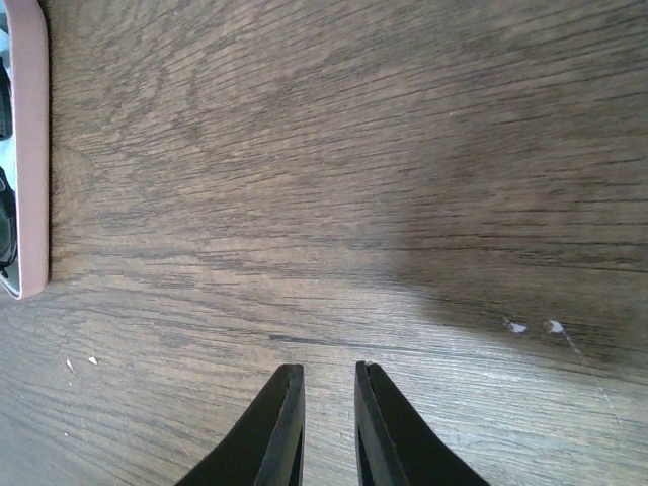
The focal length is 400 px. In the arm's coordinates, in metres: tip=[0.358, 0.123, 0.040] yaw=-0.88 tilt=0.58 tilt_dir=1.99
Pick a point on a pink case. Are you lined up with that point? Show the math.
Pink case: at (25, 19)
Where the gripper would land: (377, 337)
Offset right in the picture ≈ -0.154 m
Offset up in the picture ≈ 0.101 m
Picture right, in the arm's axes = (cos(yaw), sin(yaw)) = (cos(-0.88), sin(-0.88)) = (0.637, -0.771)
Picture up, in the arm's axes = (-sin(yaw), cos(yaw)) = (0.771, 0.637)
Move = offset right × picture right + offset up × picture up = -0.154 × (0.637, -0.771) + 0.101 × (0.771, 0.637) = (-0.020, 0.183) m
Target = tip + move = (0.358, 0.123) + (-0.020, 0.183) = (0.338, 0.306) m
Distance to move = √((-0.020)² + 0.183²) = 0.184 m
Lined up (within 0.02 m)? 0.184 ≥ 0.02, so no
